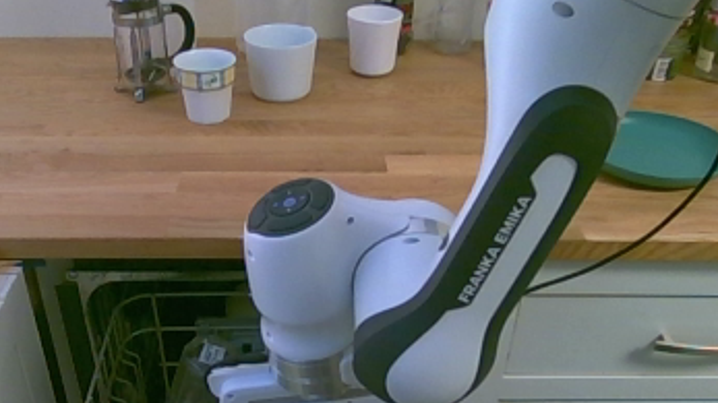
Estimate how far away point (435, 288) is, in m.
0.54
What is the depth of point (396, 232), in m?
0.63
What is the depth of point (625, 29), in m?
0.47
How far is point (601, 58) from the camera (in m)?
0.48
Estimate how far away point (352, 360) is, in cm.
69.1
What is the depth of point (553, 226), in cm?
51.6
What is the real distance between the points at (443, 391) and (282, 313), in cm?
14.3
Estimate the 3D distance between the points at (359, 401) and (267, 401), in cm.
8.3
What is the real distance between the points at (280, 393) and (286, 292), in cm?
14.5
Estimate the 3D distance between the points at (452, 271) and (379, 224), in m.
0.11
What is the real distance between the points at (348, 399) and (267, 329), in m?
0.12
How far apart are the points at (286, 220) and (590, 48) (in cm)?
23.5
